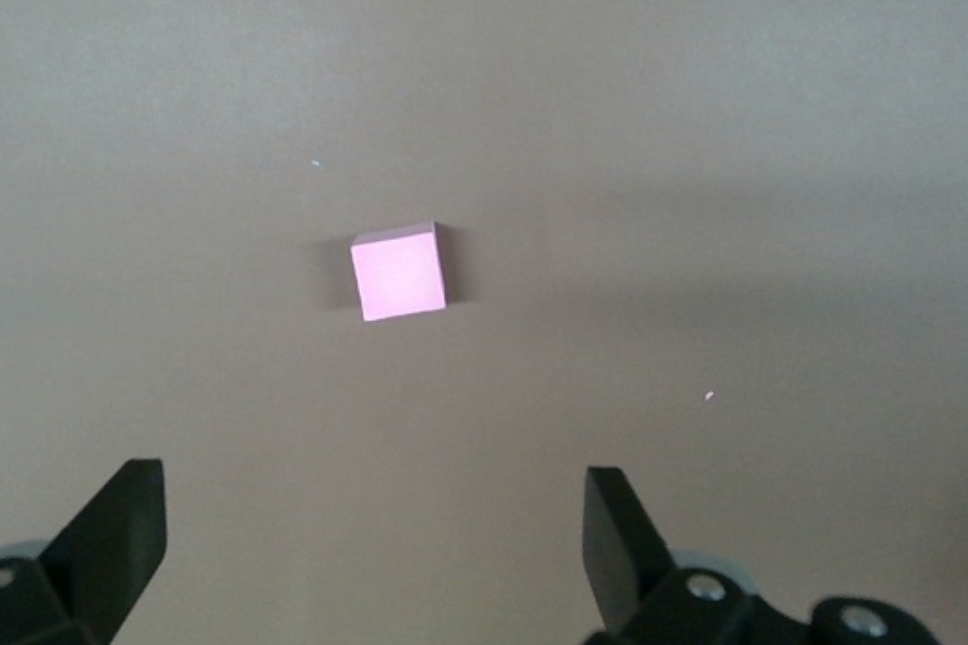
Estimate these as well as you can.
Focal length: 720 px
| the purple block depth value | 544mm. |
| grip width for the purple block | 65mm. |
